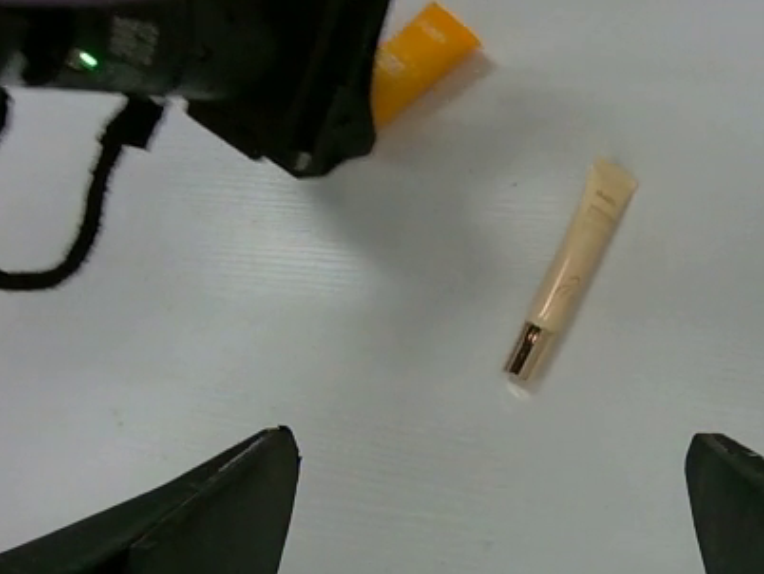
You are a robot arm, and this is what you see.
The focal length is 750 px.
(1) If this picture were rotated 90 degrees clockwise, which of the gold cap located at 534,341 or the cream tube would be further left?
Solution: the gold cap
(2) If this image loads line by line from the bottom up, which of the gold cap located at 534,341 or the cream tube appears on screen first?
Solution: the gold cap
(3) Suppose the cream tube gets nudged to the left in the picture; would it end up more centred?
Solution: yes
